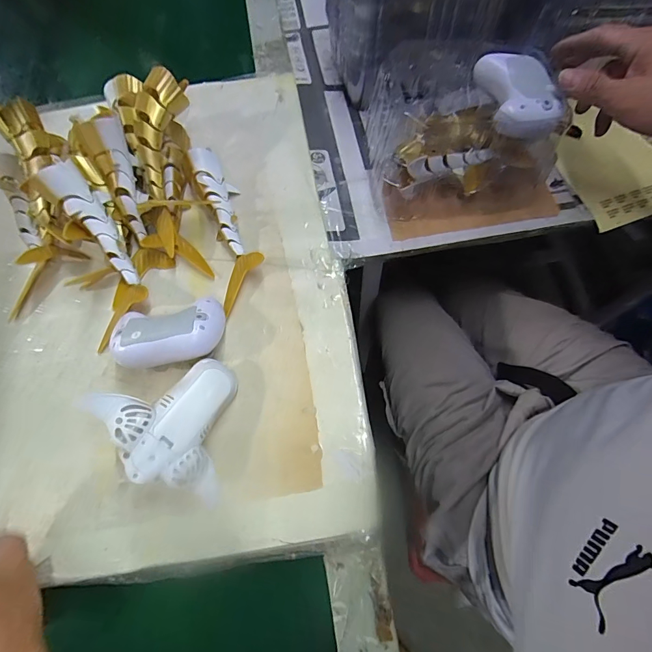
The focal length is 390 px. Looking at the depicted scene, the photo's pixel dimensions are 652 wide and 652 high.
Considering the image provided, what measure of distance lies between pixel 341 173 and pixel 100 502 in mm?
458

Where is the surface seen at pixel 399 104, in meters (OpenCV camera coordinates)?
(0.086, -0.260, 0.456)

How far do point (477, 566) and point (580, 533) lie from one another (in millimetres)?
279

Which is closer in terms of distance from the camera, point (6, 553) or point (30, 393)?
point (6, 553)

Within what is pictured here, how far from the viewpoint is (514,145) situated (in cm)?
42.4

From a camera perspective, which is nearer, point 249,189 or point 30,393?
point 30,393

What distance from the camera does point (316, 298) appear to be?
1.428 feet

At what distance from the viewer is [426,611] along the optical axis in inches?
37.42

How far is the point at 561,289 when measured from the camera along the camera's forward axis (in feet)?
3.434

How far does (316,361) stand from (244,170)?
0.907 ft

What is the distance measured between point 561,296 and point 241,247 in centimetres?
95.3

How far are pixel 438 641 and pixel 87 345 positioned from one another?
1.045 metres

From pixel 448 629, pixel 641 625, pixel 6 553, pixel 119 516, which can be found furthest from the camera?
pixel 448 629

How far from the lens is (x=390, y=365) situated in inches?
24.52

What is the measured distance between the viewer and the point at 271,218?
0.480 m

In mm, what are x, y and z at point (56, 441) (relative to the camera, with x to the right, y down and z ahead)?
(-270, 116, 389)

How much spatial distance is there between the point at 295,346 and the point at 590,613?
0.303m

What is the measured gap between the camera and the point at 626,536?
0.205 m

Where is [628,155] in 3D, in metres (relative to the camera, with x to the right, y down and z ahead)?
(0.397, -0.223, 0.509)

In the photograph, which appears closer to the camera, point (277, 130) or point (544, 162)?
point (544, 162)

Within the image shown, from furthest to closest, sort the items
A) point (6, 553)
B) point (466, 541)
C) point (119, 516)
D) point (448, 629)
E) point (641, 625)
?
point (448, 629) → point (466, 541) → point (119, 516) → point (6, 553) → point (641, 625)

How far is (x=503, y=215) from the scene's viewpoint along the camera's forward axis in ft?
1.553

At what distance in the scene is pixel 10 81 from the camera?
2.057 feet
